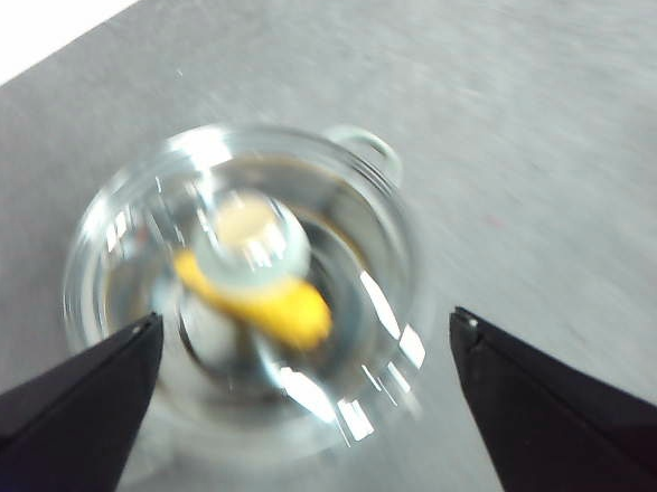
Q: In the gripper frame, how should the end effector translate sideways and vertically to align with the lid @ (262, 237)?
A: left: 2.6 centimeters; down: 3.9 centimeters
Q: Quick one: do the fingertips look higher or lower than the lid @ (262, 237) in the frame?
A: lower
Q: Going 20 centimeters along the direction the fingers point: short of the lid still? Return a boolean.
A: false
